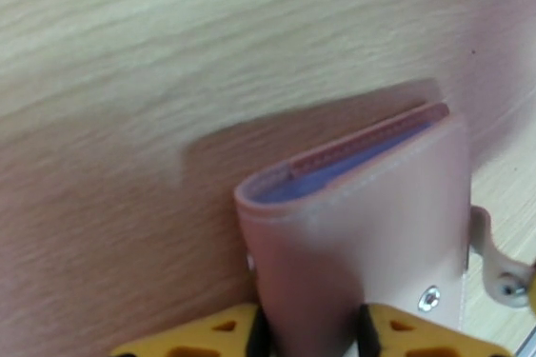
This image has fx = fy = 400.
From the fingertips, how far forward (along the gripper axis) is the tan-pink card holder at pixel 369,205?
1.0 cm
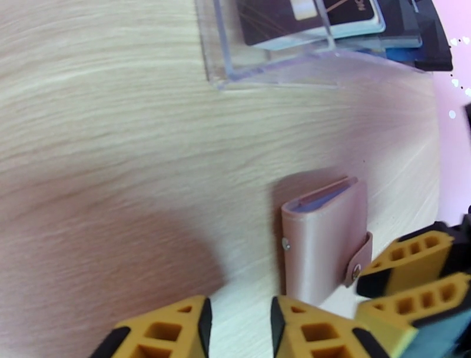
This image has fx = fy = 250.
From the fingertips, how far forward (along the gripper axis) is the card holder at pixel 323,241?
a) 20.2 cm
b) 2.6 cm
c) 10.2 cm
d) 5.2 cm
b) 2.6 cm
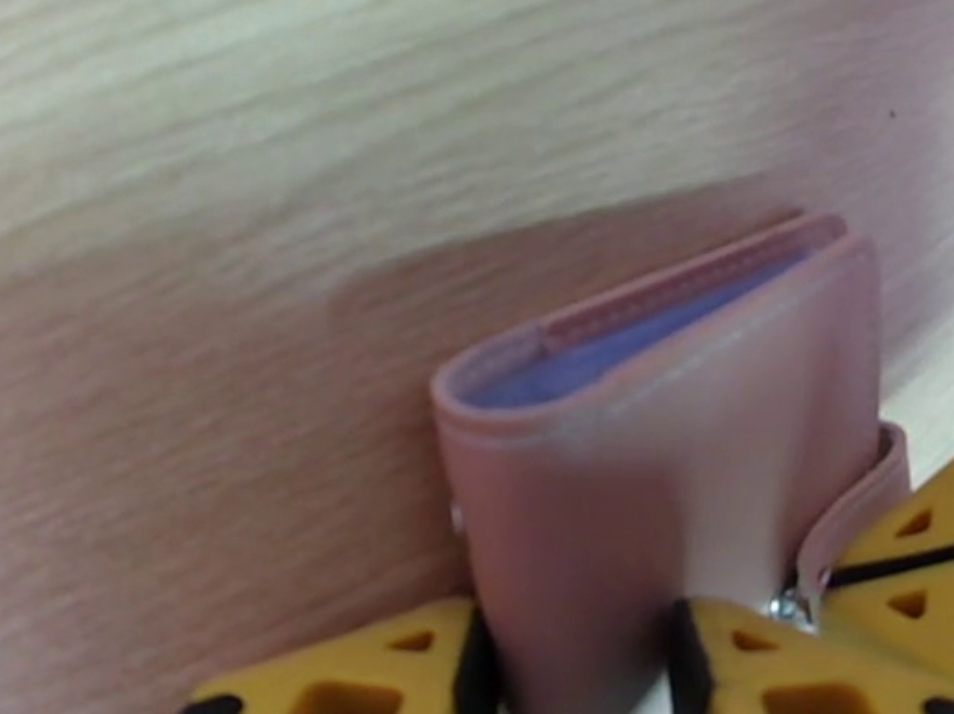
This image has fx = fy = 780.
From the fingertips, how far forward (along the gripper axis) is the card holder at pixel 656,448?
0.6 cm
